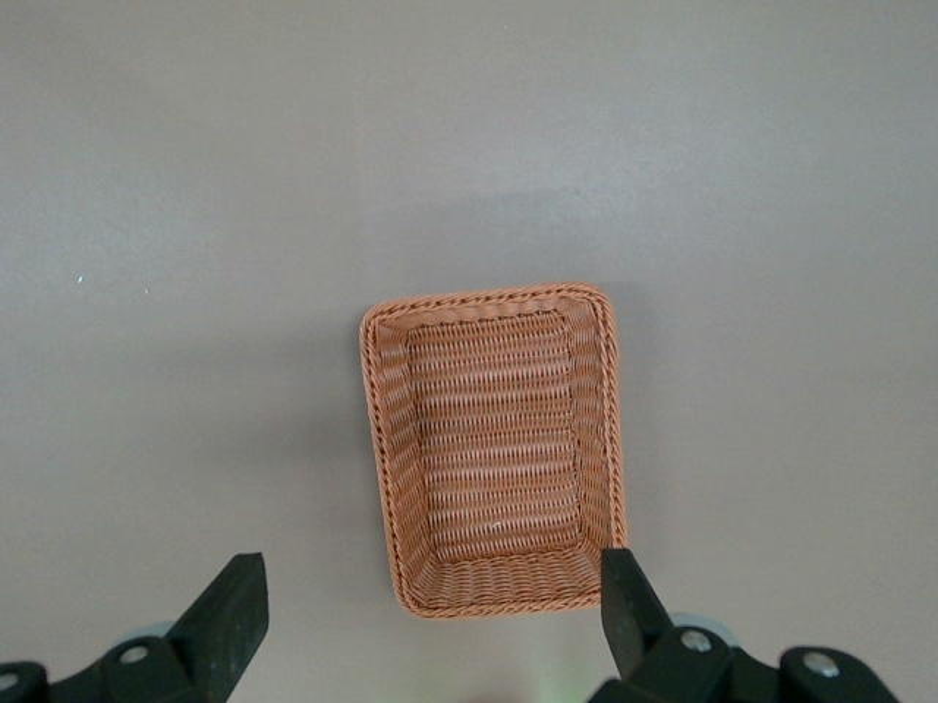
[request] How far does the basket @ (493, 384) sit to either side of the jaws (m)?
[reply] right 0.037 m
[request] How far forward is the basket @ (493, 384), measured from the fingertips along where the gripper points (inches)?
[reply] about 17.5 in
